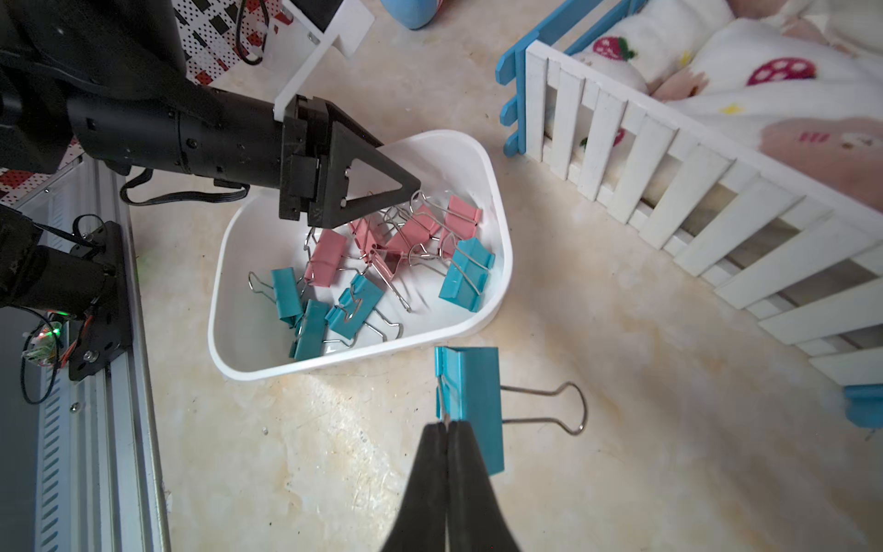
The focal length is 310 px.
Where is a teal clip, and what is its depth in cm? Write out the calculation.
Position in the image: (473, 259)
Opposite edges: (458, 304), (480, 242)
Apparent size = √((480 - 458)² + (304 - 242)²) = 66 px
Real size ≈ 5.3 cm
Depth = focal length · real size / apparent size = 310 · 5.3 / 66 = 24.9 cm
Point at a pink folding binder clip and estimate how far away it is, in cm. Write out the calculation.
Position in the image: (421, 227)
Opposite edges: (397, 251), (433, 215)
Apparent size = √((433 - 397)² + (251 - 215)²) = 51 px
Real size ≈ 4.7 cm
Depth = focal length · real size / apparent size = 310 · 4.7 / 51 = 28.6 cm
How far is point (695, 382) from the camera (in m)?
0.21
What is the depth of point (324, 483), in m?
0.25
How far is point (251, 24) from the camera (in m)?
0.54
